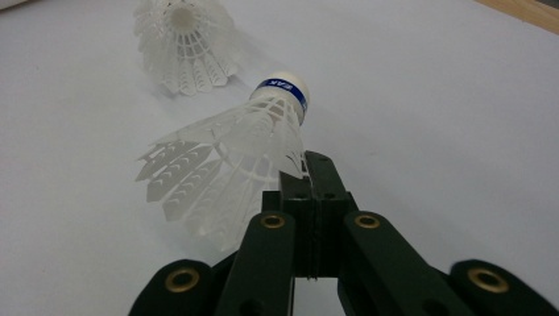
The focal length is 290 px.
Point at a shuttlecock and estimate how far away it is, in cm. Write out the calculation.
Position in the image: (197, 50)
Endpoints: (139, 47), (236, 47)
Size in the image = 236 - 139 = 97 px
Physical size ≈ 7.7 cm
Distance = focal length * physical size / size in the image = 290 * 7.7 / 97 = 23.0 cm
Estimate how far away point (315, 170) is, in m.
0.092
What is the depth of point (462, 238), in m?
0.150
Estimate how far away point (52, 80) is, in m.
0.207
